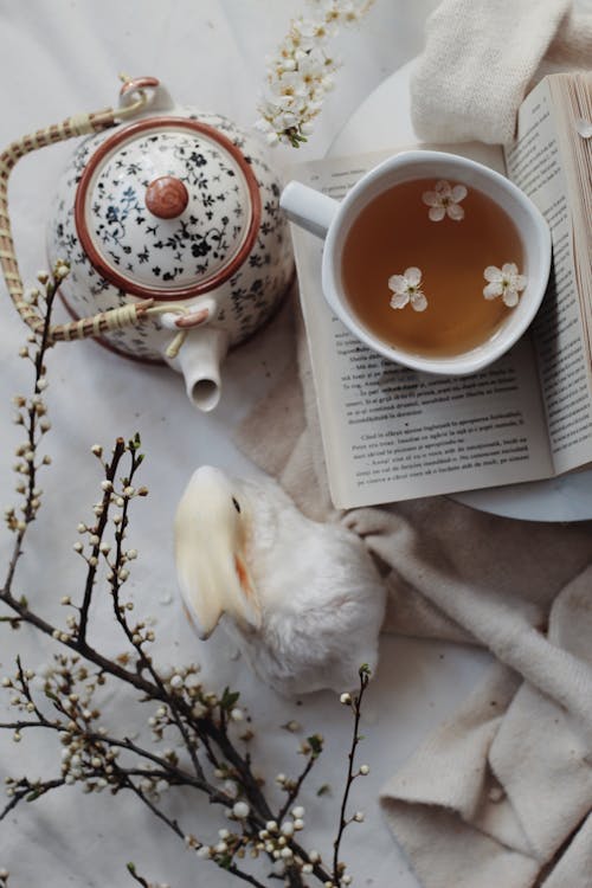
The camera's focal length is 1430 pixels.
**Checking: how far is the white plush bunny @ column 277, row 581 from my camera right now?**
approximately 76.4 cm

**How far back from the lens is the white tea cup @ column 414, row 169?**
approximately 68.8 cm

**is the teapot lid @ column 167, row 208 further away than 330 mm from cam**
yes

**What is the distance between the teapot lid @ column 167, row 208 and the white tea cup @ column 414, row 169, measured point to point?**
approximately 12.1 cm

